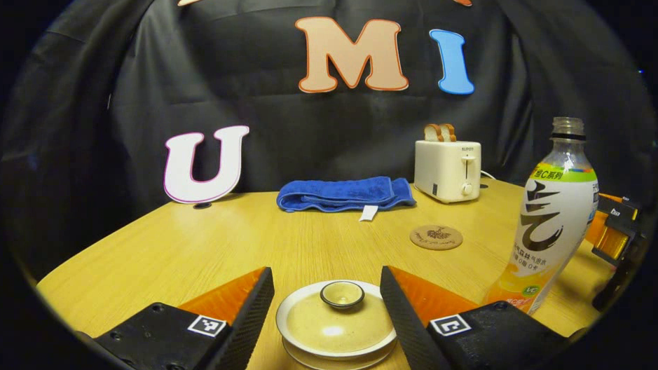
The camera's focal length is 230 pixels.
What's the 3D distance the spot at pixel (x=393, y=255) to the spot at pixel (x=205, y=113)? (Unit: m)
Roughly 0.818 m.

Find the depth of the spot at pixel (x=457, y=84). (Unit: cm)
Close to 70.8 cm.

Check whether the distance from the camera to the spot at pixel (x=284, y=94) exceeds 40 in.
No

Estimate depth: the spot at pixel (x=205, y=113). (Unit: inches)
Estimated at 28.5 in.

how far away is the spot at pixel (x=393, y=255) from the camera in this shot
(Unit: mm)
Depth: 324 mm.

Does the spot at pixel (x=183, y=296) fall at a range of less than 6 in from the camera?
No

